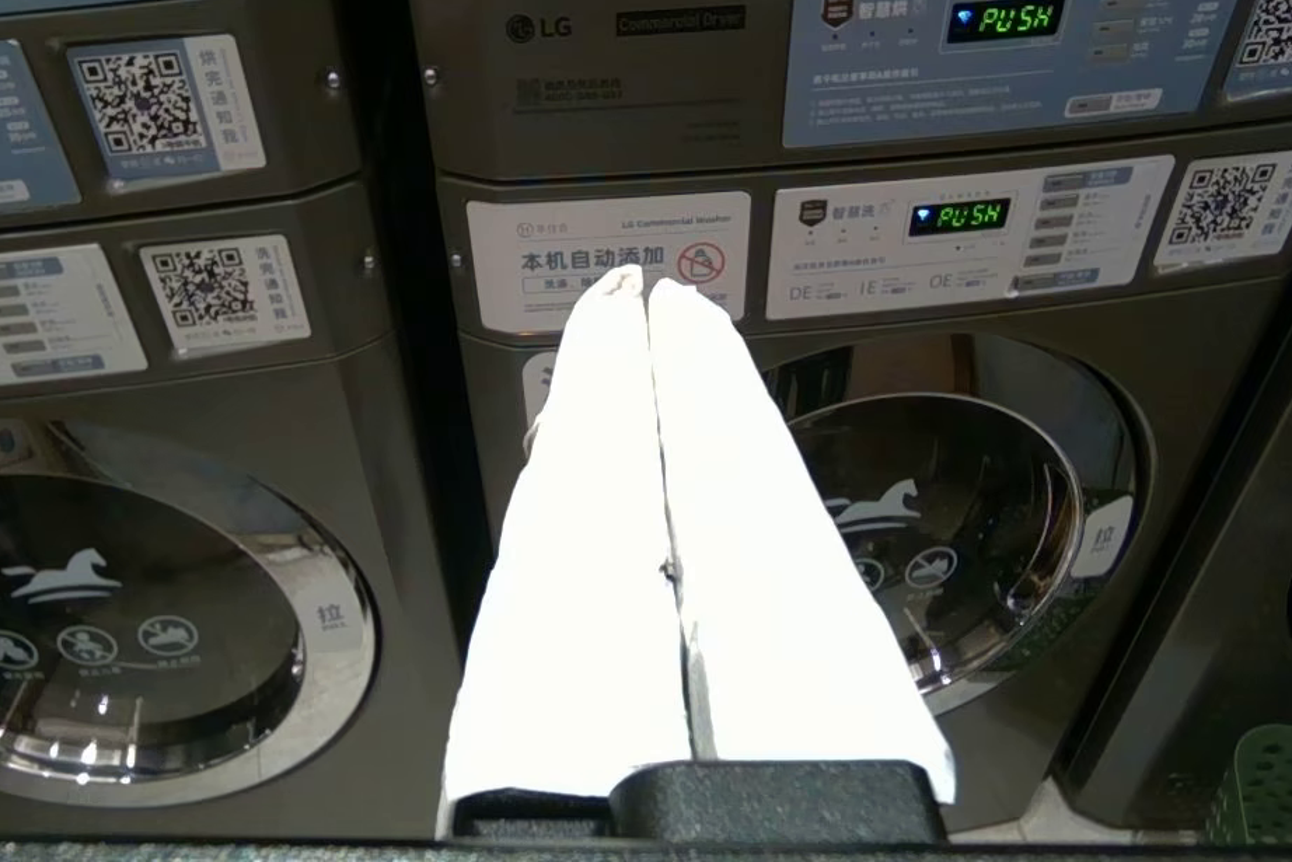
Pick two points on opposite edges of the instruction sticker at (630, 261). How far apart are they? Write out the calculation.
Physical size ~ 19.0 cm
Endpoints: (476, 268), (747, 257)
Size in pixels = sqrt((747 - 476)**2 + (268 - 257)**2) = 271 px
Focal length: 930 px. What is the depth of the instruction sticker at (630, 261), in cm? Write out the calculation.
Depth = focal length * physical size / size in pixels = 930 * 19.0 / 271 = 65.2 cm
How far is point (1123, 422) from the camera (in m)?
0.785
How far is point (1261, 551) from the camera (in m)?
0.882
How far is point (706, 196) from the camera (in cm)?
61.6
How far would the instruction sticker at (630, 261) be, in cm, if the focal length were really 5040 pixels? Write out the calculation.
Depth = focal length * physical size / size in pixels = 5040 * 19.0 / 271 = 353.4 cm
